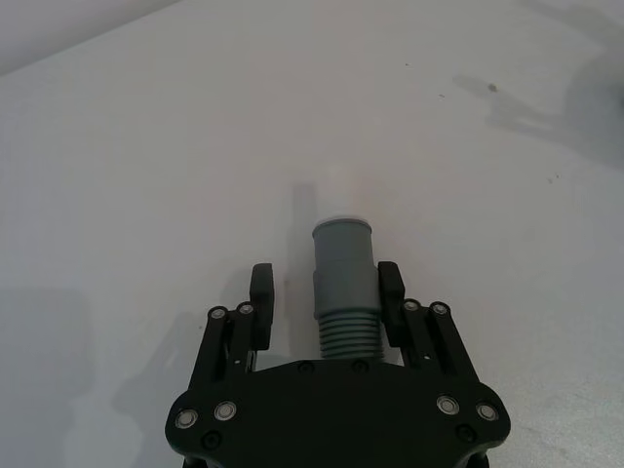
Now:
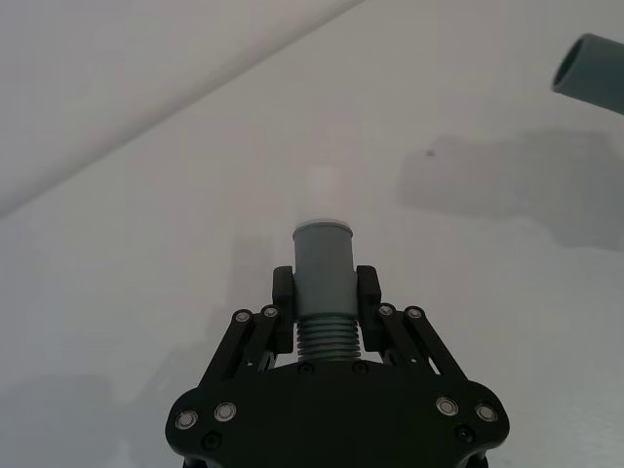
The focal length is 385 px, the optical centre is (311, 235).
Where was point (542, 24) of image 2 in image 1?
out of view
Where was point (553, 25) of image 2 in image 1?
out of view
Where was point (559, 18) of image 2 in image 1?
out of view
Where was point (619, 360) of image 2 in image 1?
out of view
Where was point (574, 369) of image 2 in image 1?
out of view
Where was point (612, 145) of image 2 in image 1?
out of view
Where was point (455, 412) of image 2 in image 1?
on the gripper
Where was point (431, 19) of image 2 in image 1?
out of view
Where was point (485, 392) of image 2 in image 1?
on the gripper
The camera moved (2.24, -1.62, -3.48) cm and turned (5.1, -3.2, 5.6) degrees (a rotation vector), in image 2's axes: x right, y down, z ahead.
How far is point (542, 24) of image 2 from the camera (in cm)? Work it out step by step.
Same point in image 1: out of view, so can't triangulate
Depth ≈ 29.9 cm
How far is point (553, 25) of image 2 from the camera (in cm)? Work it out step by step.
Same point in image 1: out of view, so can't triangulate
Depth ≈ 30.0 cm
